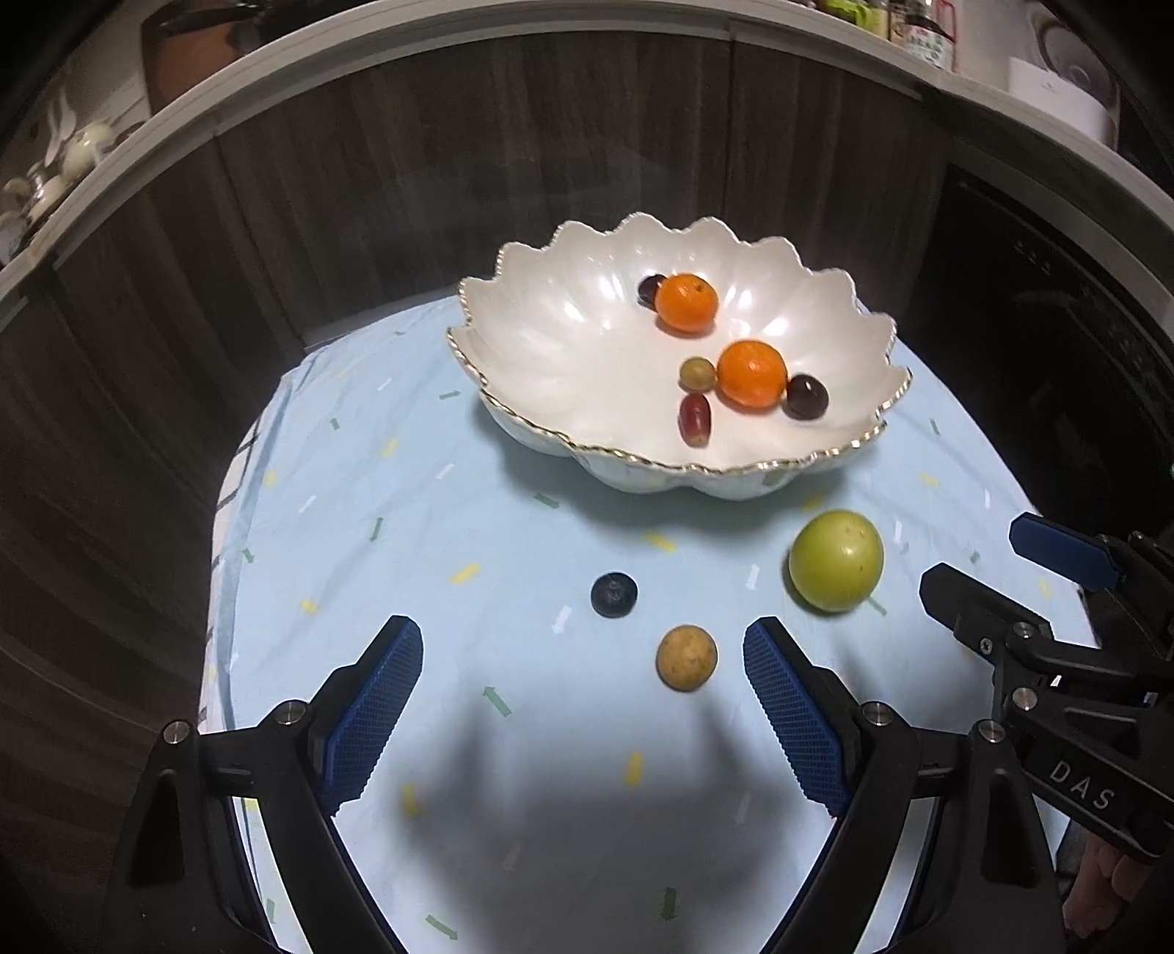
Could you check which is nearer to the camera, the white scalloped bowl at pixel [572, 365] or the blueberry at pixel [613, 594]?
=> The blueberry
How wide is the blueberry at pixel [613, 594] where the fingers would close on it?
=> Roughly 2.1 centimetres
